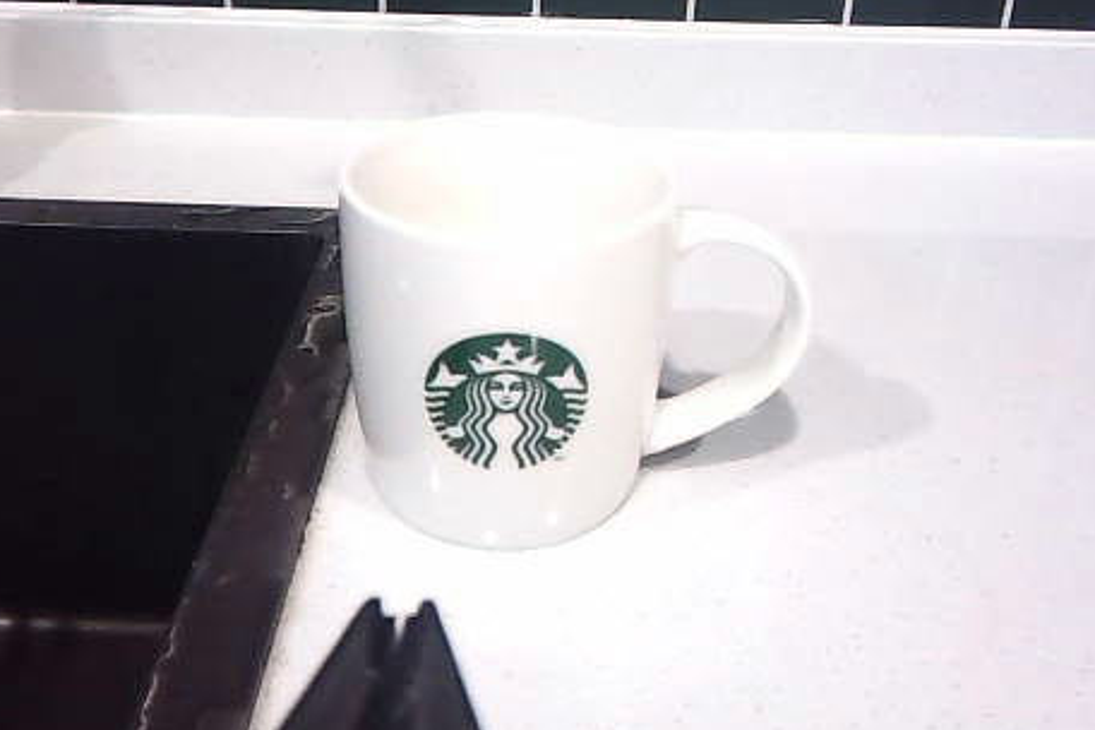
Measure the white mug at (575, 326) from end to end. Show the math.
Real span ≈ 12.0 cm
Edge pixels: (349, 338), (807, 314)
Span in the image = √((807 - 349)² + (338 - 314)²) = 459 px
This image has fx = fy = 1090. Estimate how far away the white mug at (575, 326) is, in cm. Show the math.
Distance = focal length · real span / span in the image = 1090 · 12.0 / 459 = 28.5 cm
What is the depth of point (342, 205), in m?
0.266
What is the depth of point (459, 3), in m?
0.546
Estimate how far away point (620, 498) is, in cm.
29.4
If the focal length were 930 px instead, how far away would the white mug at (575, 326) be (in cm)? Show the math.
Distance = focal length · real span / span in the image = 930 · 12.0 / 459 = 24.3 cm
